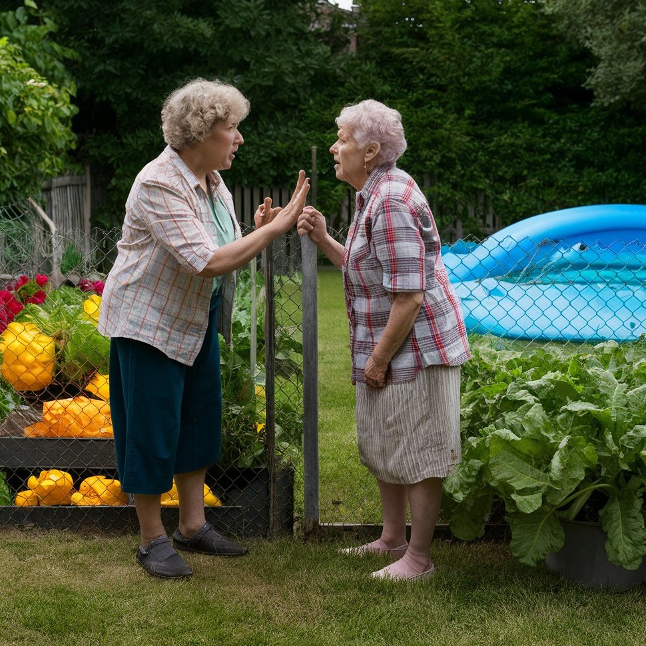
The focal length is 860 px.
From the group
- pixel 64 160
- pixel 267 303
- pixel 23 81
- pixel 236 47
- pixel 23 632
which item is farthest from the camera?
pixel 236 47

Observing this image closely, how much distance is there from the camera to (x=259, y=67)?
13147mm

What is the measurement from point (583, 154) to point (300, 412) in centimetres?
1114

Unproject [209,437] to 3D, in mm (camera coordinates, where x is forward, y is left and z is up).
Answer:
(3161, 418, -421)

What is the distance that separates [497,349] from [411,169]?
31.7 feet

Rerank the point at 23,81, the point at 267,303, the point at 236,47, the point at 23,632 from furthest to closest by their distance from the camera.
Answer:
the point at 236,47 → the point at 23,81 → the point at 267,303 → the point at 23,632

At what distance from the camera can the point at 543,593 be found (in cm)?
279

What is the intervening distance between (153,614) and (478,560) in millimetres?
1175

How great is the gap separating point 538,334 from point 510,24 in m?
9.36

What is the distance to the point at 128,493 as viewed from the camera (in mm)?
3237

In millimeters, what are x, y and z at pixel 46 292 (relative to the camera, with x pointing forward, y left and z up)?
(4765, 1532, 172)

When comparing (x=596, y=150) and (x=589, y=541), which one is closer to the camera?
(x=589, y=541)

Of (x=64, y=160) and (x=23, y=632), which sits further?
(x=64, y=160)

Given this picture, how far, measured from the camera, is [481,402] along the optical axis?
3.21 metres

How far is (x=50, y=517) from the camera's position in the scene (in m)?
3.46

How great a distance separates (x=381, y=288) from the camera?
2866 millimetres

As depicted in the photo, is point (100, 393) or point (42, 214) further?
point (42, 214)

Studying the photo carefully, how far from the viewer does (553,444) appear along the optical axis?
2724 mm

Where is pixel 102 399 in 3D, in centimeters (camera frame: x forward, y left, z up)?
(379, 98, -34)

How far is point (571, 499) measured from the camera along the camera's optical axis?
2.76m

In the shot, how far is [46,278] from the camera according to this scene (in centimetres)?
443

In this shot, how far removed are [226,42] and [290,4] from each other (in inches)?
53.5

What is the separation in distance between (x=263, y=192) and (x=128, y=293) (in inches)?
463
